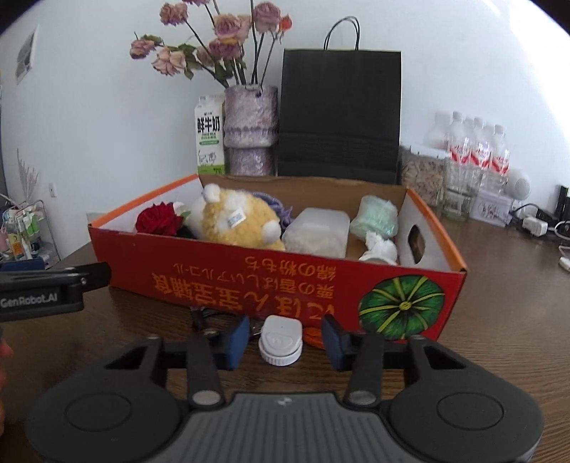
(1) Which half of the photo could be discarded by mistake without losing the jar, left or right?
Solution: left
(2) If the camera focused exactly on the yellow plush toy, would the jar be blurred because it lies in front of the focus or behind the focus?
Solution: behind the focus
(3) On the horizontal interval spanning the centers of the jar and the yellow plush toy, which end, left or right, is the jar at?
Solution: right
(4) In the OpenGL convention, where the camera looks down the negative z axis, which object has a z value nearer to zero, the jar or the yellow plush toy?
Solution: the yellow plush toy
